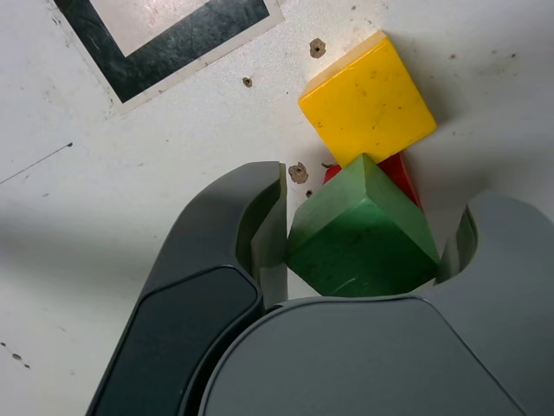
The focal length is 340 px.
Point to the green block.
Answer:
(363, 235)

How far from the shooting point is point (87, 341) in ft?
1.083

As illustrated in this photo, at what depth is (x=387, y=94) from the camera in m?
0.129

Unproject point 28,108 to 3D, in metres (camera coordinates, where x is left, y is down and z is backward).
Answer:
(0.151, -0.061, -0.206)

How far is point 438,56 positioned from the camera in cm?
14.7

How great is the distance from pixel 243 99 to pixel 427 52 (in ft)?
0.291

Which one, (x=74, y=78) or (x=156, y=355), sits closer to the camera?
(x=156, y=355)

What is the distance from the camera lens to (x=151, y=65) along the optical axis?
0.177 meters

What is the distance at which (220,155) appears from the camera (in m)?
0.195

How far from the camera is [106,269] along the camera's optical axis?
270mm

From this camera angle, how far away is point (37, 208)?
0.819ft

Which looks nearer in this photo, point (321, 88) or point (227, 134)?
point (321, 88)

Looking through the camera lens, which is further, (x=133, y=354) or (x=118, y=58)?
(x=118, y=58)

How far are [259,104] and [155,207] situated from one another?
0.103 m

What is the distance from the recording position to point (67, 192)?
23.6cm

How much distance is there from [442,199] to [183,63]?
0.154 metres

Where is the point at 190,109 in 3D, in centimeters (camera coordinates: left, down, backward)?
(4.6, -5.4, -18.5)

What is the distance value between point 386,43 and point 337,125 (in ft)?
0.112
